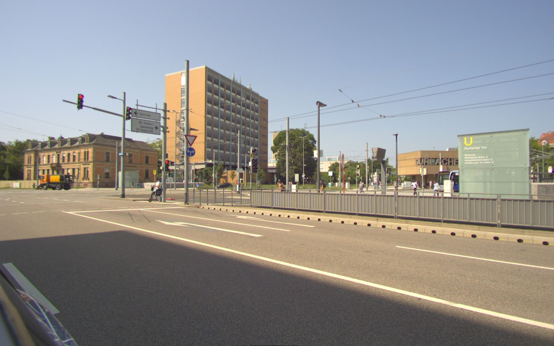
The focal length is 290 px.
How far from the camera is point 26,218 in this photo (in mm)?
10973

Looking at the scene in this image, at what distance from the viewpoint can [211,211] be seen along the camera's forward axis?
14.9 metres

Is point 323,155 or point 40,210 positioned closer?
point 323,155

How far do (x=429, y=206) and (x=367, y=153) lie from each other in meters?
35.4

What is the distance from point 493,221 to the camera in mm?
8318

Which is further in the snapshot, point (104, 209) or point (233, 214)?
point (104, 209)

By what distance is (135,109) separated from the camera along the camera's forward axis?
19061 millimetres

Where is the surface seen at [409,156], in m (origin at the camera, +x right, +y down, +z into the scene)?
(29.11, -3.11, 61.29)

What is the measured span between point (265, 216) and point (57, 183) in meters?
62.4

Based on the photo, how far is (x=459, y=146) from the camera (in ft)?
59.1

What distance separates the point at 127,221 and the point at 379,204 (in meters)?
8.96

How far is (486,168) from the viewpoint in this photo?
56.7 feet

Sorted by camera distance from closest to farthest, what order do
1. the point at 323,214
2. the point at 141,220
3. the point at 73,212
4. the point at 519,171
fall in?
the point at 141,220 → the point at 323,214 → the point at 73,212 → the point at 519,171

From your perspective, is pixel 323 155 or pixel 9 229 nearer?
pixel 9 229

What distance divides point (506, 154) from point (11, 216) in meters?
24.9

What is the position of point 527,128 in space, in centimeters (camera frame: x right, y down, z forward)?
(1438, -238, 1625)

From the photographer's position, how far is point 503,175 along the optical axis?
16757mm

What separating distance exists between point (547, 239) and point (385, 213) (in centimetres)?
419

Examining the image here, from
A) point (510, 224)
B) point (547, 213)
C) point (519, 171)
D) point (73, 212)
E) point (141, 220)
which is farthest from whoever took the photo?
point (519, 171)

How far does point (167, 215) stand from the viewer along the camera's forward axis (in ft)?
40.6

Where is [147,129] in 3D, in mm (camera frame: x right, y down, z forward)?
(-8497, -2830, 19612)

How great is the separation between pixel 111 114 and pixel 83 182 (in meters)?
68.5

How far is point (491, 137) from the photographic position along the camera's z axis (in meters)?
17.1
